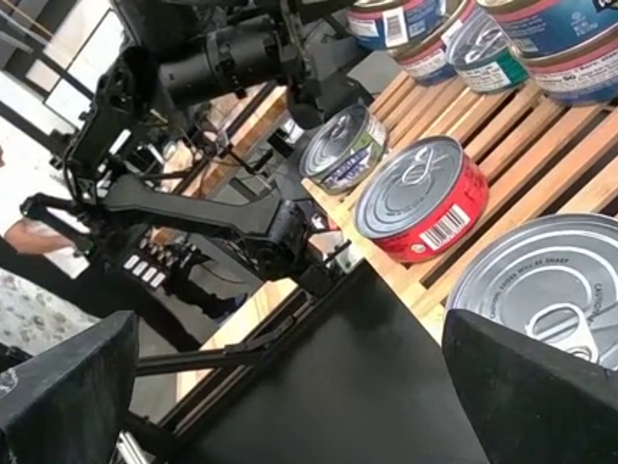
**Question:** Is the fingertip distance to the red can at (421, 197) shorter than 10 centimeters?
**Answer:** No

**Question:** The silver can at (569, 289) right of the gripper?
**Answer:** Yes

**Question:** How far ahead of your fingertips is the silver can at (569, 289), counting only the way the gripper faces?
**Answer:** 7.5 centimeters

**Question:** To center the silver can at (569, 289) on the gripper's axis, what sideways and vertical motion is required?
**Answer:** Right by 11.5 centimeters and down by 2.2 centimeters

